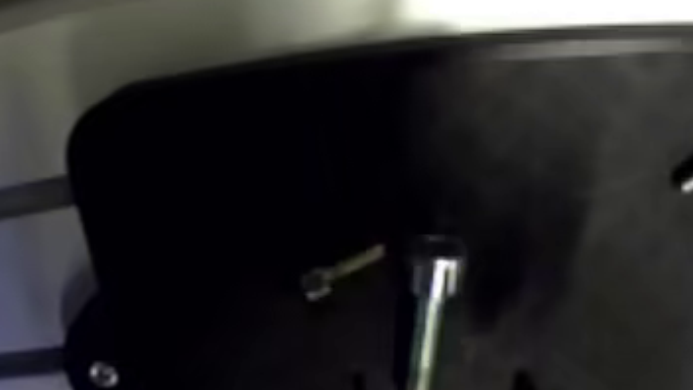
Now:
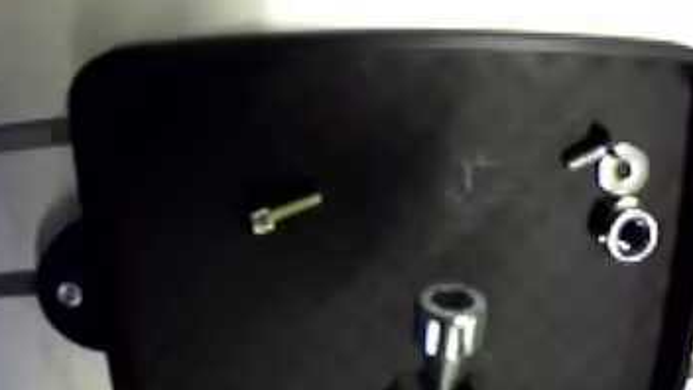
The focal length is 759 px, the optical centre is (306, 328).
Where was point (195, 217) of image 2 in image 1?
[239, 280]
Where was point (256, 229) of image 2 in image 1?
[310, 295]
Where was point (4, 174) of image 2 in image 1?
[17, 242]
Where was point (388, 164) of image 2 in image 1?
[464, 202]
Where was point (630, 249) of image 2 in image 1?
out of view
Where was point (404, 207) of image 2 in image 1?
[487, 252]
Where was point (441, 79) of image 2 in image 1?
[521, 95]
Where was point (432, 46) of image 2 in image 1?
[505, 56]
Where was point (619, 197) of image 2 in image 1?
out of view
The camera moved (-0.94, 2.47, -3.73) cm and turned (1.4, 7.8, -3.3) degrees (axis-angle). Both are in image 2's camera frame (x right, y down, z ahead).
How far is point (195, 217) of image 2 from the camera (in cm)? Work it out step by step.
In image 1: (239, 280)
Lens distortion: small
Without the rotation = (239, 280) rotated by (-1.4, -7.8, 3.3) degrees = (136, 291)
Parallax in y = 291 - 217 = 74 px
Pixels from centre = 291 - 328 = -37 px
Depth = (focal length * move down - pixels from centre * move ahead) / parallax = (759 * 2.47 - (-37) * (-3.73)) / 74 = (1874.73 - 138.01) / 74 = 1736.72 / 74 = 23.5 cm
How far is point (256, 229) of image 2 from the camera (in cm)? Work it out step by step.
In image 1: (310, 295)
Lens distortion: small
Without the rotation = (310, 295) rotated by (-1.4, -7.8, 3.3) degrees = (208, 311)
Parallax in y = 311 - 229 = 82 px
Pixels from centre = 311 - 328 = -17 px
Depth = (focal length * move down - pixels from centre * move ahead) / parallax = (759 * 2.47 - (-17) * (-3.73)) / 82 = (1874.73 - 63.41) / 82 = 1811.32 / 82 = 22.1 cm
